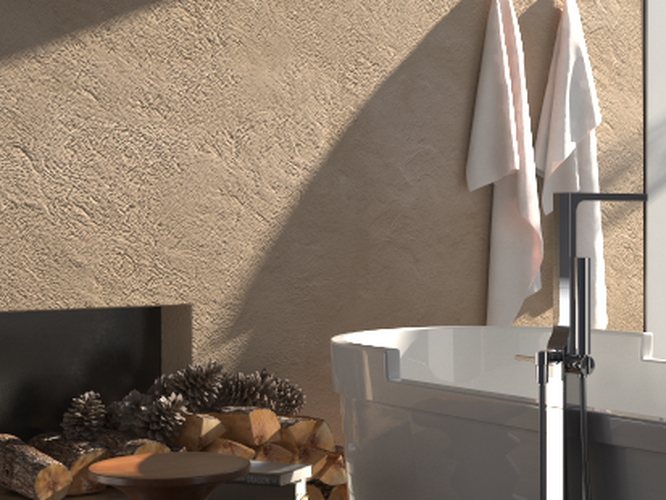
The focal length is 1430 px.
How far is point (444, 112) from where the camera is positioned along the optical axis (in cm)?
573

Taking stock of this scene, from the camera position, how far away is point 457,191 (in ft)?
18.9

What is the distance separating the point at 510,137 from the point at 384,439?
240cm

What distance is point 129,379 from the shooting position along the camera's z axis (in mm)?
5313

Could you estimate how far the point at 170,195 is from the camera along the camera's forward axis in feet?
16.8

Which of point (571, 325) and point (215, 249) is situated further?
point (215, 249)

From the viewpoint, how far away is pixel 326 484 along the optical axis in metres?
4.98

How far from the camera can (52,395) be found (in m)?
5.16

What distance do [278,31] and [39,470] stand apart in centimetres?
181

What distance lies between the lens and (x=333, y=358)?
3811mm

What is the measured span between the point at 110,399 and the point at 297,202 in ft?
3.20

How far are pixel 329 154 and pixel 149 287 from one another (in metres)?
0.88

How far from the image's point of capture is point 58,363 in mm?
5176

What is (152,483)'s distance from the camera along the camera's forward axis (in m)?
3.36

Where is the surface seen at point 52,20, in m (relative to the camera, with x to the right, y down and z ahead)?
(-0.92, -0.77, 4.89)

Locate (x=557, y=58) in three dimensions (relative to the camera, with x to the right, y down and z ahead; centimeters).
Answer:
(95, -81, 599)

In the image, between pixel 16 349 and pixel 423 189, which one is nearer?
pixel 16 349

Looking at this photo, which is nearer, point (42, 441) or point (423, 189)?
point (42, 441)

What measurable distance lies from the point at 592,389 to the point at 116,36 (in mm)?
2076

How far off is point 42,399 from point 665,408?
2.30 meters

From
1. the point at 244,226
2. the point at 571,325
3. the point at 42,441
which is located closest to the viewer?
the point at 571,325

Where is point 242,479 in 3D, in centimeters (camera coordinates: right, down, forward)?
(-25, 64, 408)

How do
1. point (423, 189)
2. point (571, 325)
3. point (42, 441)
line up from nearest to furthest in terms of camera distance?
point (571, 325) → point (42, 441) → point (423, 189)
